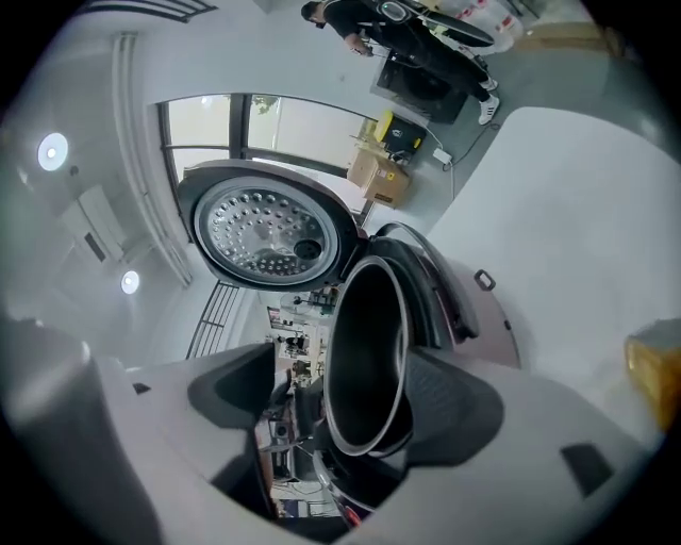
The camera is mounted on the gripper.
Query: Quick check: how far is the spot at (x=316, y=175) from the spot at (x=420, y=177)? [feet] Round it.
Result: They're about 6 feet apart.
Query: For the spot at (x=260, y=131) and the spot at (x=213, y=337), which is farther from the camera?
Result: Looks like the spot at (x=213, y=337).
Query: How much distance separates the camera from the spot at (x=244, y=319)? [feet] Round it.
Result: Looks like 13 feet.
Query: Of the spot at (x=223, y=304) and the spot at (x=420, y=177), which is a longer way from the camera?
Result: The farther one is the spot at (x=223, y=304).
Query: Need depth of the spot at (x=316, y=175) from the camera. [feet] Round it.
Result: Approximately 8 feet.
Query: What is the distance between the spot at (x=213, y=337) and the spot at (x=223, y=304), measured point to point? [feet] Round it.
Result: About 3 feet, straight-line.
